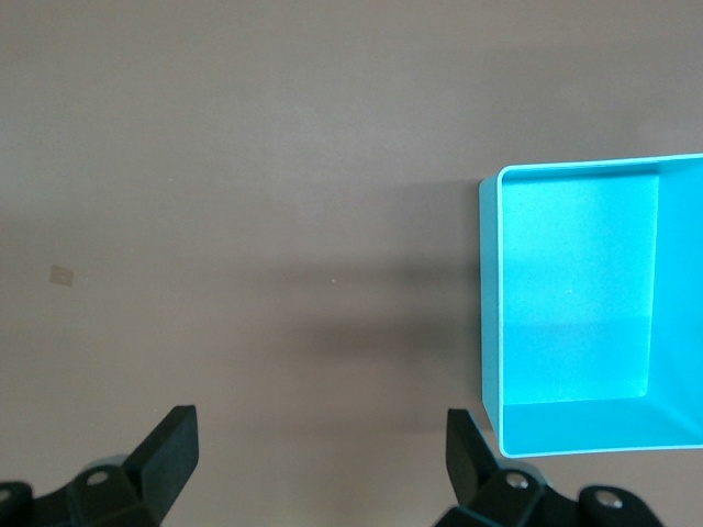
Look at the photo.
depth at the spot at <592, 99>:
50.9 cm.
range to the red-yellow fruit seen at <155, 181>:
Red-yellow fruit not visible.
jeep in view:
No.
distance camera to the turquoise bin seen at <490, 307>:
49.5 cm.
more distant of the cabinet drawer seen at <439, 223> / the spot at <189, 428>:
No cabinet drawer in view.
